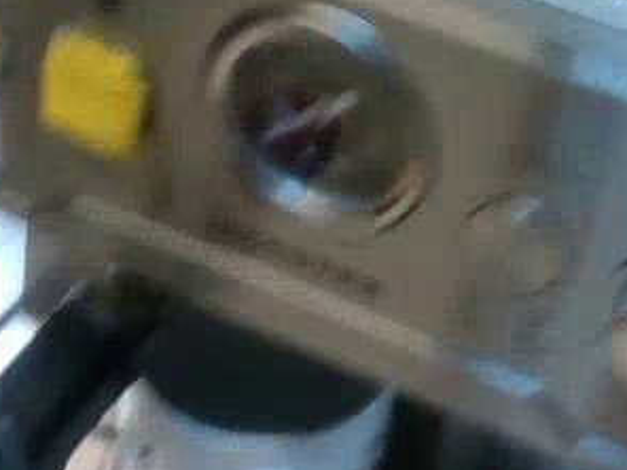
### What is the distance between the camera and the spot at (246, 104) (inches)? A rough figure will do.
9 inches

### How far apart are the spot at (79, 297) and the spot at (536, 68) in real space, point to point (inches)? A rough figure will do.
5 inches

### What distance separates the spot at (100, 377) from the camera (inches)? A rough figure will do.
12 inches

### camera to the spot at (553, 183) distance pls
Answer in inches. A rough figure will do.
8 inches

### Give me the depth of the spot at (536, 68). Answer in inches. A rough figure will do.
8 inches

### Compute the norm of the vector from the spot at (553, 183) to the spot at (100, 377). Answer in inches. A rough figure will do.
5 inches

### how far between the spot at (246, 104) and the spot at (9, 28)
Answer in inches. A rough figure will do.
2 inches

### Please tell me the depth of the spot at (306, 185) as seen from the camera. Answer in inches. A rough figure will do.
9 inches

